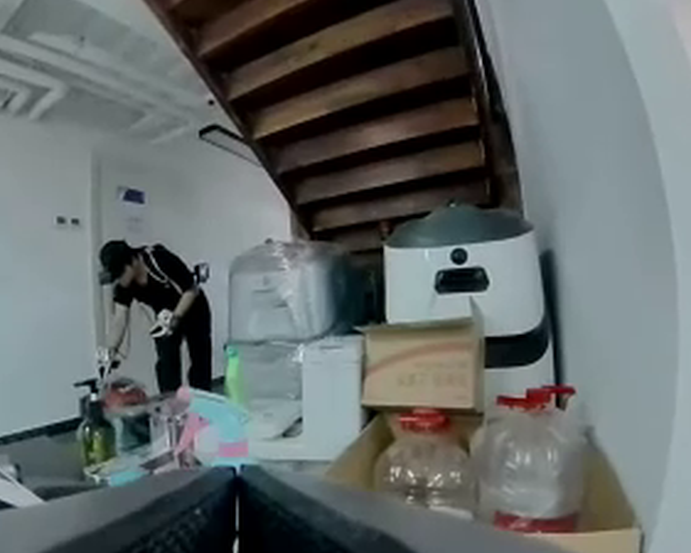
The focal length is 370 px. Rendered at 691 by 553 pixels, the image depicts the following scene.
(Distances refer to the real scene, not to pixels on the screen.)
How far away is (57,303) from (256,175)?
2497 mm

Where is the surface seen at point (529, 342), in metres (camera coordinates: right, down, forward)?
(0.566, 0.195, 1.127)

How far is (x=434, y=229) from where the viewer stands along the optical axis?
3.991 feet

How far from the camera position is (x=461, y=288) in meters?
1.156

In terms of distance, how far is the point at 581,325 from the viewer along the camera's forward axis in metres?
1.006

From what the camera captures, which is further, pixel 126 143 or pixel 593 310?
pixel 126 143

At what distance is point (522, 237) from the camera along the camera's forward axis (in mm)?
1171

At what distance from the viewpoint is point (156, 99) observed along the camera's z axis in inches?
87.40

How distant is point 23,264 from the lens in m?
1.788

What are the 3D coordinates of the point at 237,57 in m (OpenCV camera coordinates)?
(-0.493, -1.106, 1.668)

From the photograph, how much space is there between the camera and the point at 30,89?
63.75 inches

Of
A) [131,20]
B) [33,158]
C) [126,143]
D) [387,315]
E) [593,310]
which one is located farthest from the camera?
[126,143]

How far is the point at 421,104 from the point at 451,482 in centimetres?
170.4

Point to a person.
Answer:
(146, 293)

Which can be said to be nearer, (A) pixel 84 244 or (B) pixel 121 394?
(B) pixel 121 394

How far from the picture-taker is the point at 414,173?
210.3 centimetres

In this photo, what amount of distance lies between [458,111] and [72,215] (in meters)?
2.474

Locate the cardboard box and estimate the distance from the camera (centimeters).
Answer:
[470,490], 80.4 centimeters

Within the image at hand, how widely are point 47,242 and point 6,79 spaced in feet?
3.534
